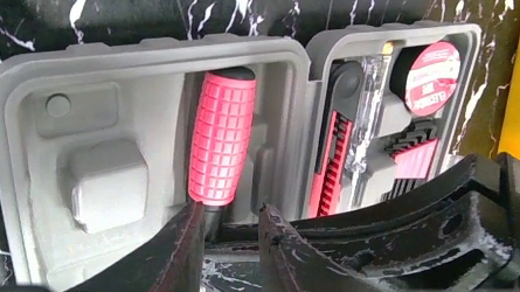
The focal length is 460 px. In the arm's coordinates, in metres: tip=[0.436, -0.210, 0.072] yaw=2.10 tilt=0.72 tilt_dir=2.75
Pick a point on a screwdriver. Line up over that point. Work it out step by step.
Screwdriver: pixel (222, 132)
Where the gripper would land: (159, 154)
Offset right in the picture ≈ 0.017 m
Offset up in the picture ≈ 0.013 m
Picture right, in the arm's axes = (cos(yaw), sin(yaw)) = (cos(2.10), sin(2.10)) = (-0.505, 0.863)
Picture up, in the arm's axes = (-sin(yaw), cos(yaw)) = (-0.863, -0.505)
Move = offset right · picture right + offset up · picture up = 0.017 · (-0.505, 0.863) + 0.013 · (-0.863, -0.505) = (-0.020, 0.008) m
Goal = tip + move = (0.436, -0.210) + (-0.020, 0.008) = (0.416, -0.202) m
Distance to move = √((-0.020)² + 0.008²) = 0.022 m
Lined up before the move (within 0.02 m)? 0.022 ≥ 0.02, so no
